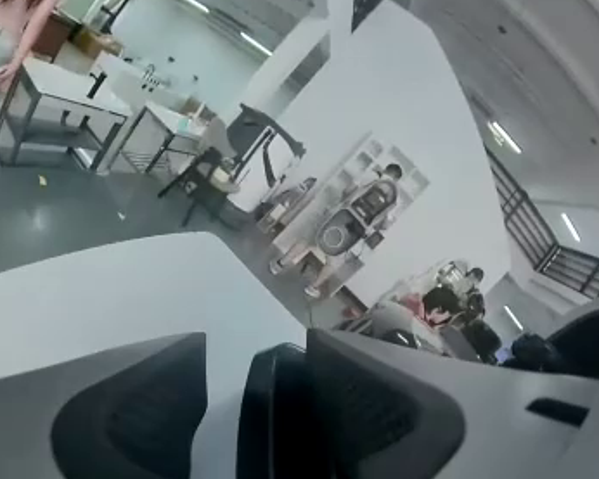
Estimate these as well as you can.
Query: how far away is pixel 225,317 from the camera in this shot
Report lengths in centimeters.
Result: I'd say 41.3 centimeters.
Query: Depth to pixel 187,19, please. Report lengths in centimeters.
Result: Roughly 502.4 centimeters from the viewpoint.
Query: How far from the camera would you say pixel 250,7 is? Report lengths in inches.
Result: Roughly 152.1 inches from the viewpoint.
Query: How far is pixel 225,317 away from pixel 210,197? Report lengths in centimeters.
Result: Roughly 219.7 centimeters.
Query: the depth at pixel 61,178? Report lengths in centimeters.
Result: Approximately 116.8 centimeters.
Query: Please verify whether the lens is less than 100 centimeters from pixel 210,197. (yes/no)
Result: No.
